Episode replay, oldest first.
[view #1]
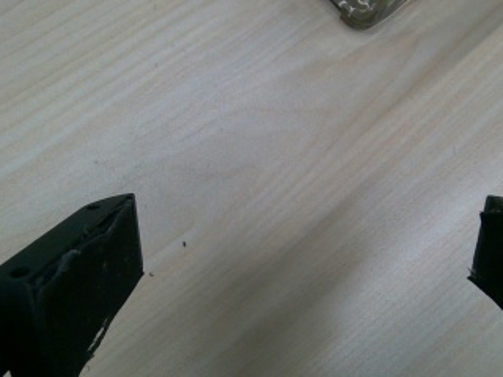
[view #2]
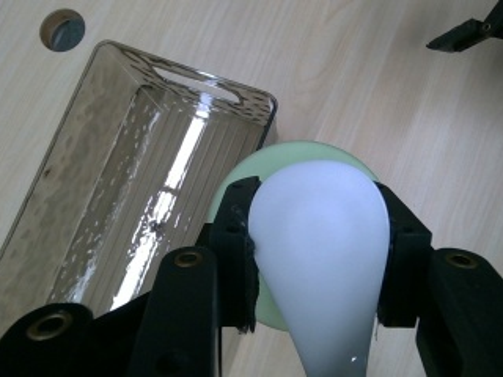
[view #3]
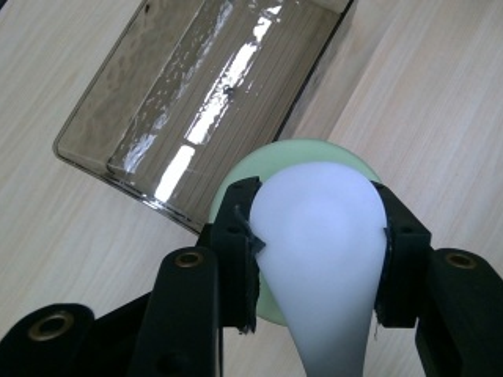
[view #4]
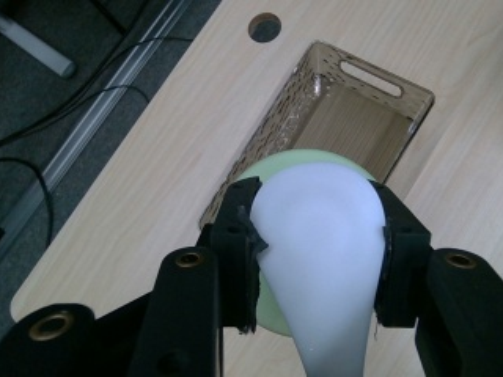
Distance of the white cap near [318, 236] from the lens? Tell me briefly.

Maybe 3.2 inches.

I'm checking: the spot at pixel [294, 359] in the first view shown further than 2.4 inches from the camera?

Yes

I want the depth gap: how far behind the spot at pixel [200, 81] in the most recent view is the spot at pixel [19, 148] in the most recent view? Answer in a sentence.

The spot at pixel [19, 148] in the most recent view is 33.8 inches farther back.

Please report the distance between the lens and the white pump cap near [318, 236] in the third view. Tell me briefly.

Maybe 3.2 inches.

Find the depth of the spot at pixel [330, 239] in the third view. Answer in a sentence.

That's 3.2 inches.

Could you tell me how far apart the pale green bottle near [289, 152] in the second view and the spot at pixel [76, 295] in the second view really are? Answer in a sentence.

I'd say 11.6 inches.

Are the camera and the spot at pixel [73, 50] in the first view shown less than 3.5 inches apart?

No

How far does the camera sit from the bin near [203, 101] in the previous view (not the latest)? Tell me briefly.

13.8 inches, roughly.

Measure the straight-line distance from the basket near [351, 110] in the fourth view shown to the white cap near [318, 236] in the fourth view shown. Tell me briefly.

Somewhere around 15.8 inches.

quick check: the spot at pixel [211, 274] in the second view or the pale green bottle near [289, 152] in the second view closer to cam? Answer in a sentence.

Pretty sure it's the spot at pixel [211, 274] in the second view.

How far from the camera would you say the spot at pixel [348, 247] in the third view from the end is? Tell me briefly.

Depth: 3.0 inches.

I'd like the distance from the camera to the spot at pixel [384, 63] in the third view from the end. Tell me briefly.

Looks like 13.1 inches.

